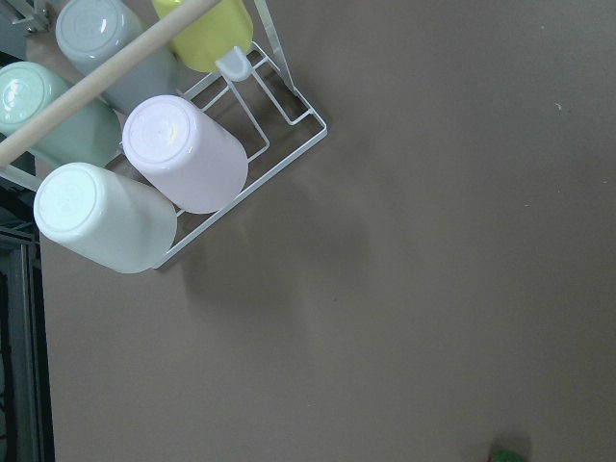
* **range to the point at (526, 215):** 41.6 centimeters.
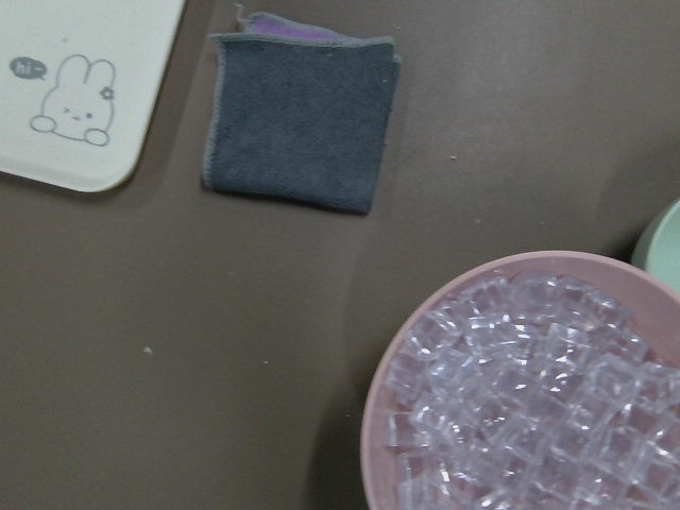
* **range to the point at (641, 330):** 27.1 centimeters.
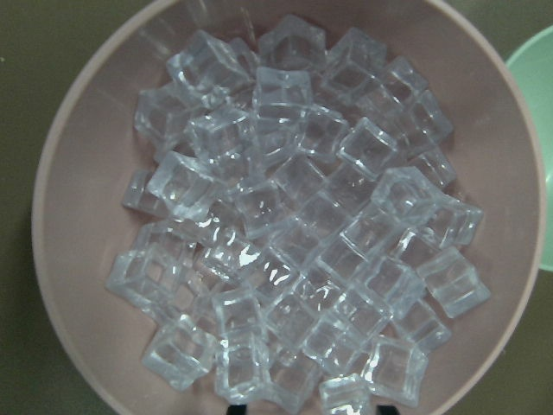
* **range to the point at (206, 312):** 19.0 centimeters.
